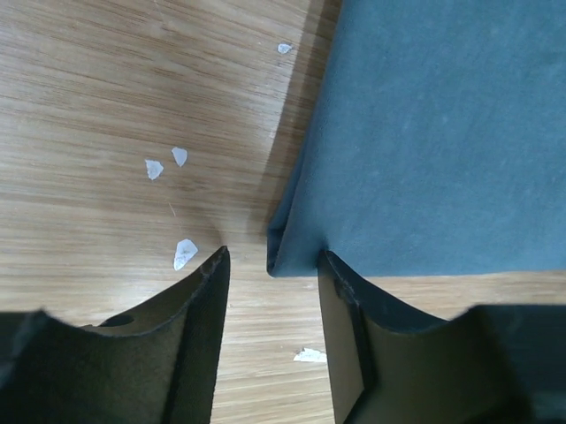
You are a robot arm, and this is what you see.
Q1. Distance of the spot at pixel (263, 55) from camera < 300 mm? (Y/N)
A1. Y.

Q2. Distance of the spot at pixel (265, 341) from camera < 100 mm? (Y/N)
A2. N.

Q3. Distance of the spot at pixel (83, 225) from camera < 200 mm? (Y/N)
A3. Y.

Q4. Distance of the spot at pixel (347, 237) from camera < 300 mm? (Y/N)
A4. Y.

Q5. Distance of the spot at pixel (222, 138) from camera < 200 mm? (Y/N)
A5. Y.

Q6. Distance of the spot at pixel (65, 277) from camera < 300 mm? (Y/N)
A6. Y.

